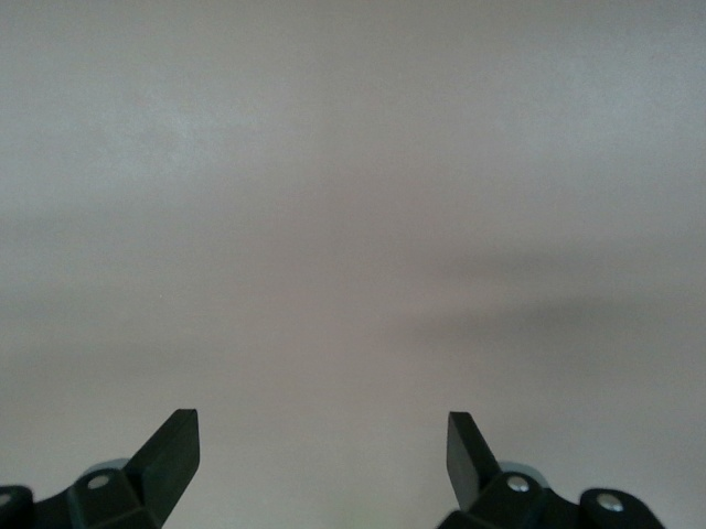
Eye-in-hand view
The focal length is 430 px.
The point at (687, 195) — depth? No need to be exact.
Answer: 52 cm.
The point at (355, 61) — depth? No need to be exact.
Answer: 49 cm.
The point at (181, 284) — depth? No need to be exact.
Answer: 54 cm.
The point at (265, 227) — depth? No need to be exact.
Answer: 53 cm.
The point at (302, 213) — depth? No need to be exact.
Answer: 52 cm.
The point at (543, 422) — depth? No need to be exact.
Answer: 58 cm.
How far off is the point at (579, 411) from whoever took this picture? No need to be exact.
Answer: 58 cm.
